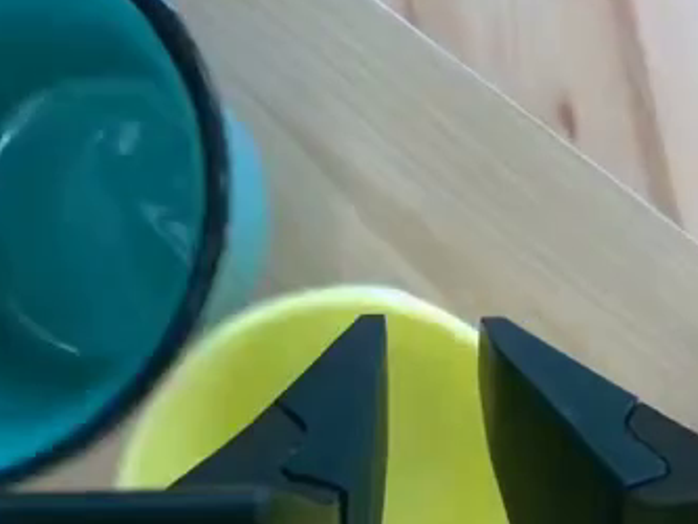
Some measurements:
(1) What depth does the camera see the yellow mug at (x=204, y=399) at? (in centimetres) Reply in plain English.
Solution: Looks like 13.3 cm.
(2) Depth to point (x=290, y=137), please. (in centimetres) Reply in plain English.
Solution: I'd say 23.1 cm.
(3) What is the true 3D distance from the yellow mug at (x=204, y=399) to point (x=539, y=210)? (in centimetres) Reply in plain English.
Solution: Around 13.7 cm, point to point.
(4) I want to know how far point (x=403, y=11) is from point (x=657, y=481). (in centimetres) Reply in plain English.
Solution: Close to 34.6 cm.
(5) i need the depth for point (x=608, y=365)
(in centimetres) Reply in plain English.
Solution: Looks like 22.2 cm.
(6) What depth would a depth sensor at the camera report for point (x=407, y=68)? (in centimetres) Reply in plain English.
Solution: Depth: 22.8 cm.
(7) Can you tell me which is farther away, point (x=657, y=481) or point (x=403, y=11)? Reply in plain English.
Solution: Point (x=403, y=11) is the farther one.
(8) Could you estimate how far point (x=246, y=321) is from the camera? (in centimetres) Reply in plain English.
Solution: Maybe 12.8 cm.
